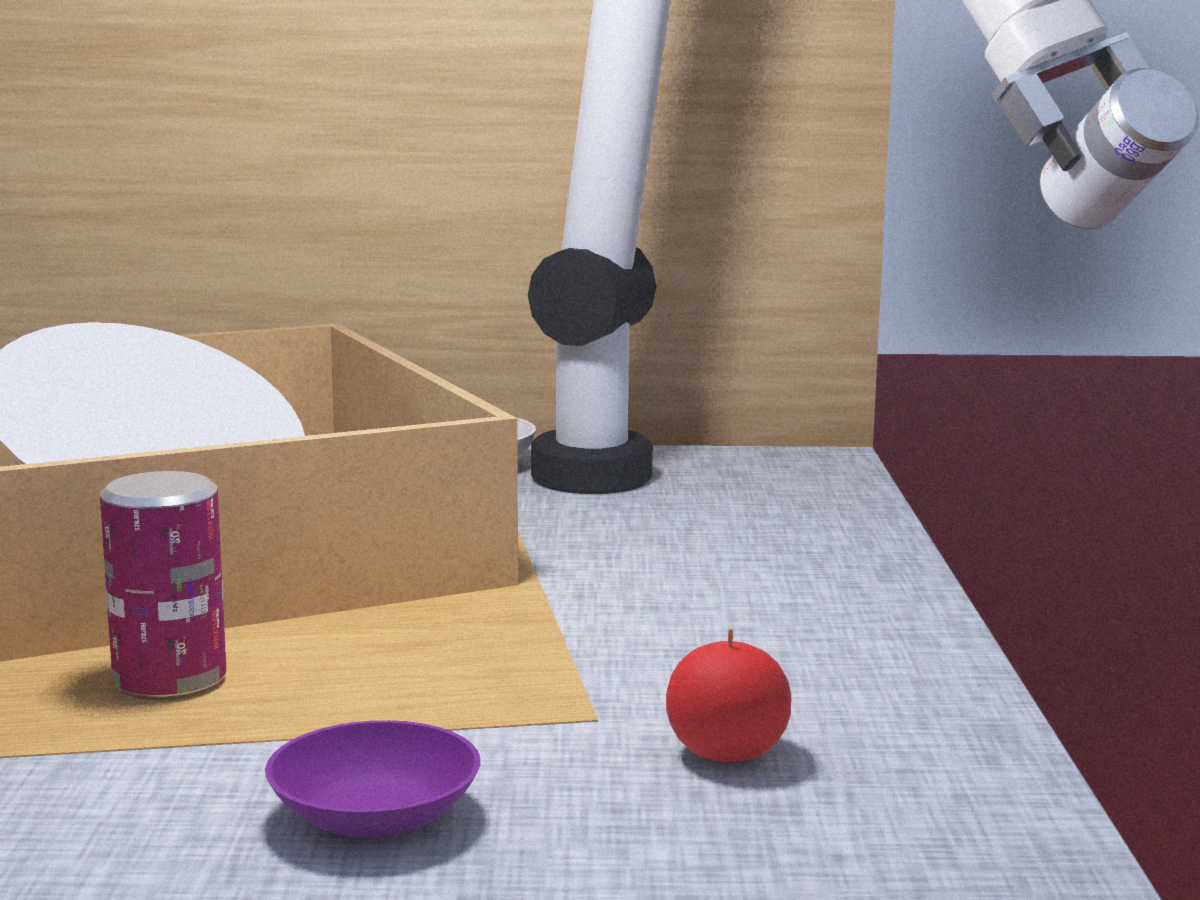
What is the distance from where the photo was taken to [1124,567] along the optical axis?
11.433 feet

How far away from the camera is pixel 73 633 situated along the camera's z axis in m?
1.053

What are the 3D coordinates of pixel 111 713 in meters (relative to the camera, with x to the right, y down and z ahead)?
(-0.278, 0.150, 0.962)

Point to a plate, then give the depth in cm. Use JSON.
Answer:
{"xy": [129, 394], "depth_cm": 126.5}

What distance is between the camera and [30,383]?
121.9 centimetres

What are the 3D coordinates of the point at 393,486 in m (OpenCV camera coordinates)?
(-0.137, 0.024, 1.126)

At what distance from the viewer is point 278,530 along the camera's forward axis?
1.098 m

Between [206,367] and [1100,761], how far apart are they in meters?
1.737

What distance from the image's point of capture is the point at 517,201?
1.587 m

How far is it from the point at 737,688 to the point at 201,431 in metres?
0.547

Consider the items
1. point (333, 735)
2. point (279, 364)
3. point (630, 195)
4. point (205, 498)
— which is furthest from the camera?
point (279, 364)

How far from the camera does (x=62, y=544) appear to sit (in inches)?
40.86

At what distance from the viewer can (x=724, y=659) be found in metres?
0.890

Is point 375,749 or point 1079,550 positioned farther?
point 1079,550

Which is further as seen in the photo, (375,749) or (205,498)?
(205,498)

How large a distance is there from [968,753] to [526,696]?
25.4cm

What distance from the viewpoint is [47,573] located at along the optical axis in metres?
1.038

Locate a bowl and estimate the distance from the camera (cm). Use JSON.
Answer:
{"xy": [373, 776], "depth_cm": 87.4}

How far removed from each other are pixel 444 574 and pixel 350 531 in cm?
7.7
